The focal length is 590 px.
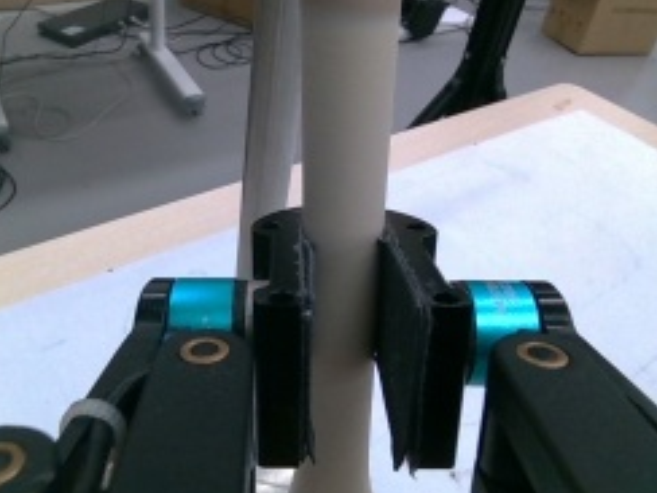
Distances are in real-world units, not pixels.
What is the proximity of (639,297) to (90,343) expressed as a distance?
1.374 ft

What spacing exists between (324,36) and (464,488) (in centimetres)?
31.2

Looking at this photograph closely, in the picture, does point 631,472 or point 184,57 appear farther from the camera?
point 184,57

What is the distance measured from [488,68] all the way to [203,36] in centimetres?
124.7

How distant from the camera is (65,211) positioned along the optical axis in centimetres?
141.8

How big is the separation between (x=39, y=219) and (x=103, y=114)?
52.0cm

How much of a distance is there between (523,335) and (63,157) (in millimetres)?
1709

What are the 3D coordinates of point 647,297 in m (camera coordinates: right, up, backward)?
(0.253, -0.040, -0.487)

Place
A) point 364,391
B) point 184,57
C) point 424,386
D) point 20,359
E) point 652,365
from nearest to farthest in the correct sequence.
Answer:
point 424,386
point 364,391
point 20,359
point 652,365
point 184,57

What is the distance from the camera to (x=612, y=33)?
8.588 ft

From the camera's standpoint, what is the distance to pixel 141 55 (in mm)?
2097

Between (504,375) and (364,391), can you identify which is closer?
(504,375)

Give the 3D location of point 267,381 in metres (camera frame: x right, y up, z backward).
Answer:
(-0.008, -0.018, -0.079)

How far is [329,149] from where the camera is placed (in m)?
0.093

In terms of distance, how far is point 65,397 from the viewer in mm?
339

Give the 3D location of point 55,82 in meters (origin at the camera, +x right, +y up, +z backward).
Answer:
(-0.917, 0.551, -1.873)

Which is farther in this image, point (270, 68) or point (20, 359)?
point (20, 359)

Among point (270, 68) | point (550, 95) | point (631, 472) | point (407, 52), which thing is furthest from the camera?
point (407, 52)

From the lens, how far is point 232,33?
2346 mm

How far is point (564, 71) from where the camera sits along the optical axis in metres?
2.472

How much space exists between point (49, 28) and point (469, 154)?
6.611 ft

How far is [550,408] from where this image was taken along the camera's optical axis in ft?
0.208

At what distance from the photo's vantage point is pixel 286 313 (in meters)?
0.077
